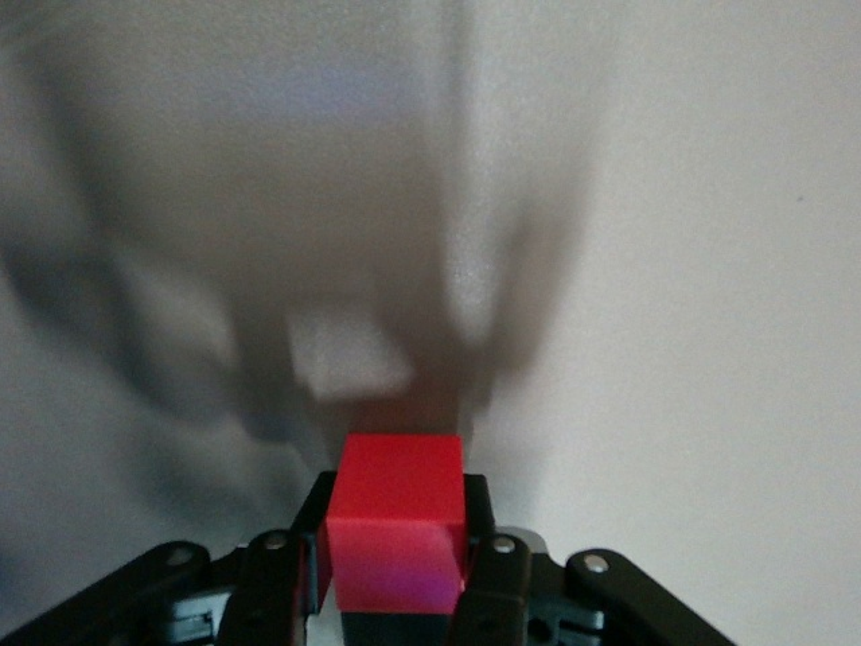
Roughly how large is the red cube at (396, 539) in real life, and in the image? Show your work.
Actual size: about 4.8 cm
Edge pixels: (396, 435), (396, 613)
Size in pixels = 613 - 435 = 178 px
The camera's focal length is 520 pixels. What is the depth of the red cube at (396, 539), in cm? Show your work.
Distance from the camera = focal length * actual size / size in pixels = 520 * 4.8 / 178 = 14.0 cm
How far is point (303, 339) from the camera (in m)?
0.14
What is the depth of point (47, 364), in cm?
13.8
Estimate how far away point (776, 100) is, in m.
0.12
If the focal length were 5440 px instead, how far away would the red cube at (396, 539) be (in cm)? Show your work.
Distance from the camera = focal length * actual size / size in pixels = 5440 * 4.8 / 178 = 146.7 cm
